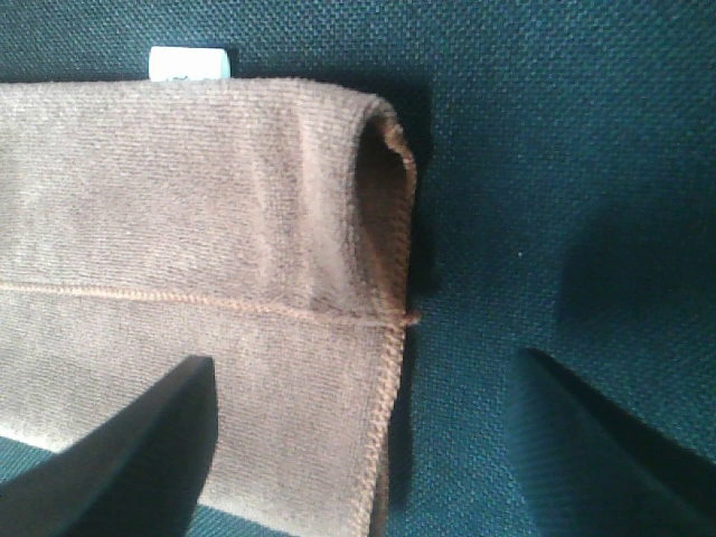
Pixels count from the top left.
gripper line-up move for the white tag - Left 1.9 in, then up 2.5 in.
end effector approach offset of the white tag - 2.8 in.
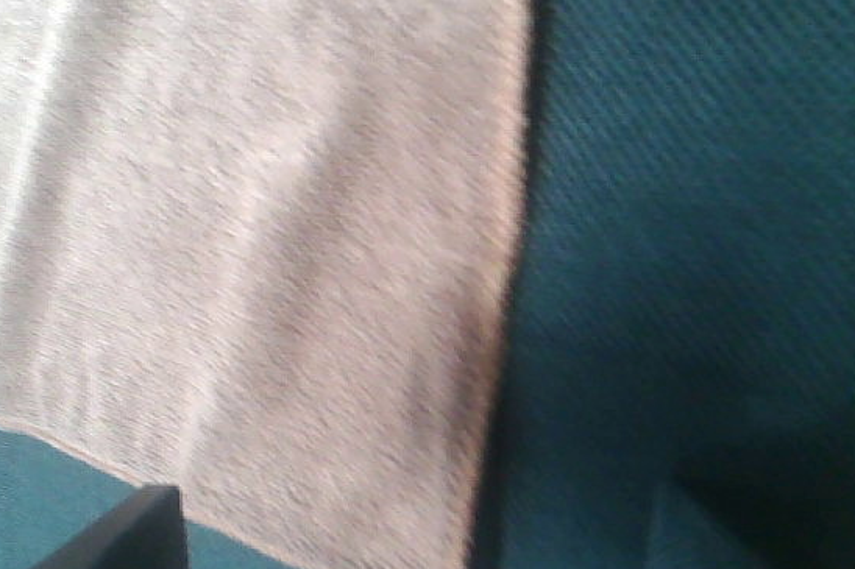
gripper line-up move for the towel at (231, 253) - Left 1.4 in, then up 1.2 in.
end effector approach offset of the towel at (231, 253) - 2.0 in.
